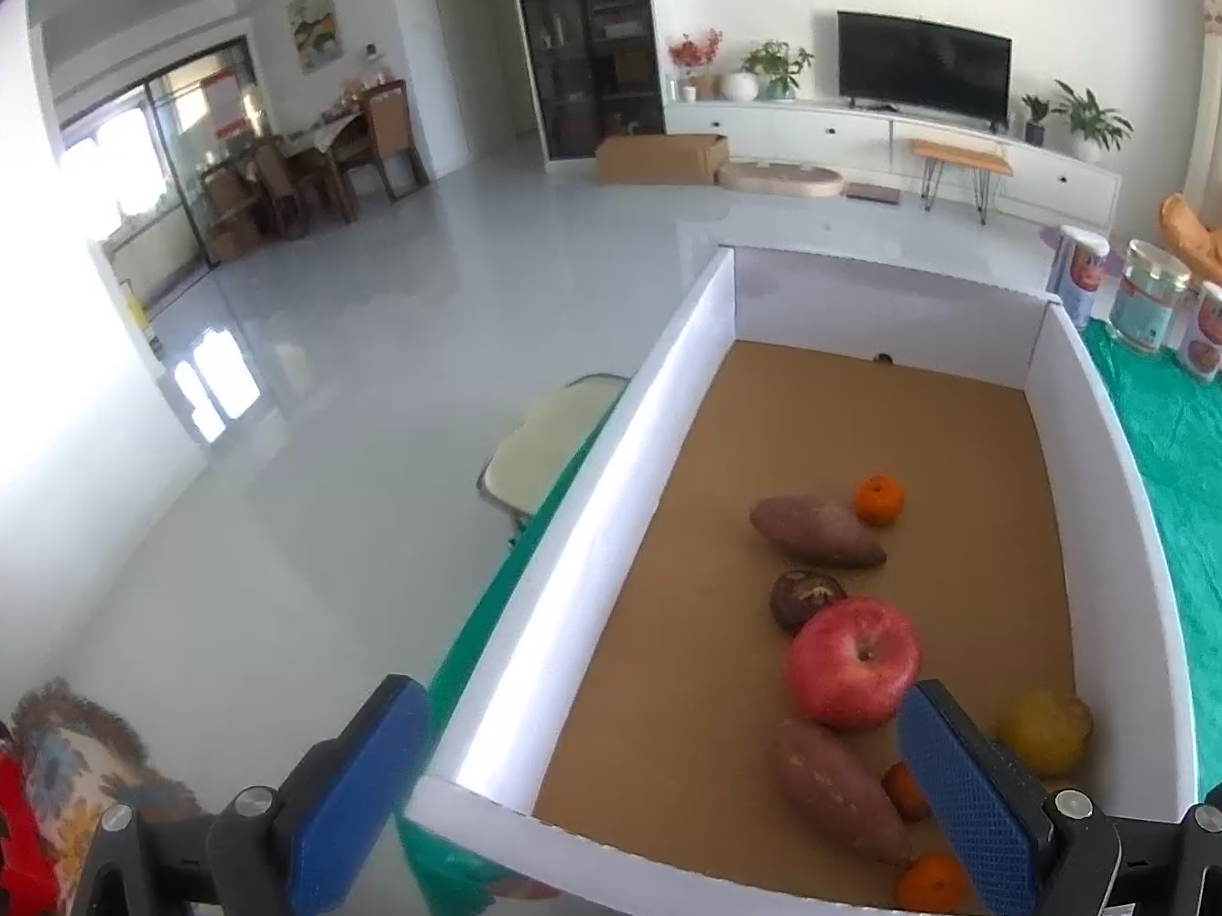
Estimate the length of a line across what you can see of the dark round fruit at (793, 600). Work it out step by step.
Physical size: about 4.0 cm
Endpoints: (772, 616), (829, 575)
Apparent size = sqrt((829 - 772)^2 + (616 - 575)^2) = 70 px
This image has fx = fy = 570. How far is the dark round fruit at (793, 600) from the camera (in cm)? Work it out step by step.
Depth = focal length * physical size / apparent size = 570 * 4.0 / 70 = 32.6 cm
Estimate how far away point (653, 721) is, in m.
0.285
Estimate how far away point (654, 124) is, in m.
2.561
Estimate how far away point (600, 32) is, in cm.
220.7
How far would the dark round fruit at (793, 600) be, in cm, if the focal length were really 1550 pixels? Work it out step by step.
Depth = focal length * physical size / apparent size = 1550 * 4.0 / 70 = 88.6 cm
